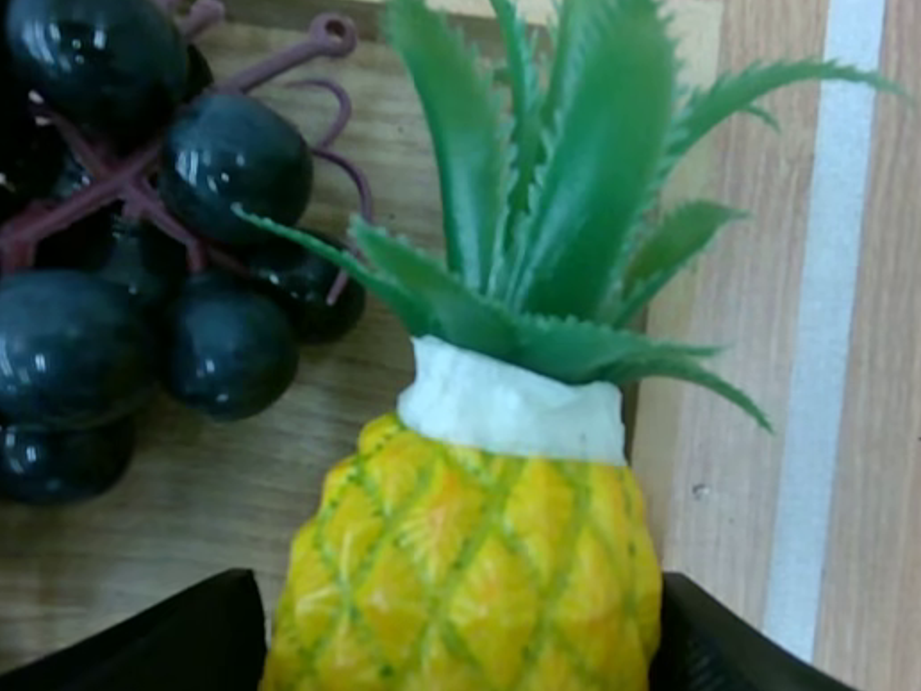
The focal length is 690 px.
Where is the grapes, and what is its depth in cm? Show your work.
Position in the image: (229, 161)
Opposite edges: (195, 230), (277, 113)
Apparent size = √((277 - 195)² + (230 - 113)²) = 143 px
True size ≈ 2.1 cm
Depth = focal length × true size / apparent size = 690 × 2.1 / 143 = 10.1 cm
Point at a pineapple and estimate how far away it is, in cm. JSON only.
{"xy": [464, 641], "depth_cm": 8.0}
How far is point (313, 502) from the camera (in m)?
0.135
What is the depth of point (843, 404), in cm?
14.8
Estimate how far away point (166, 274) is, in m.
0.105
